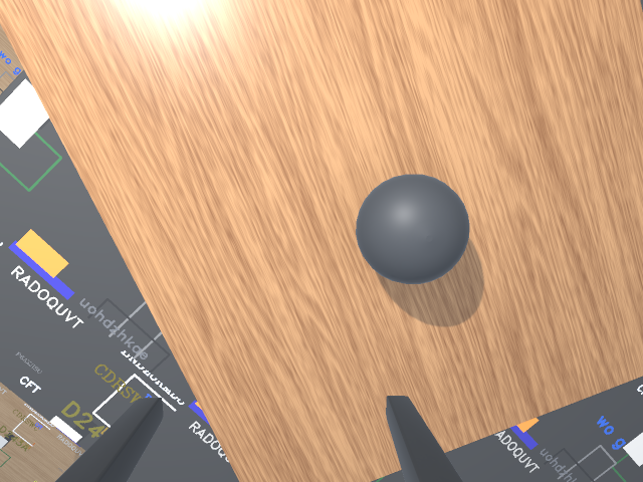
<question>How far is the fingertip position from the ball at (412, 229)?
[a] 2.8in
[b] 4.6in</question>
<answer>b</answer>
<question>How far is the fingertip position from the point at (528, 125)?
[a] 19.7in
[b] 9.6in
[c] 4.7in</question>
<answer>b</answer>
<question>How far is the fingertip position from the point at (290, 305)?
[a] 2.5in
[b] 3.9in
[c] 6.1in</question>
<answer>c</answer>
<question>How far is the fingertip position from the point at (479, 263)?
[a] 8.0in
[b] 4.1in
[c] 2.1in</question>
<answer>a</answer>
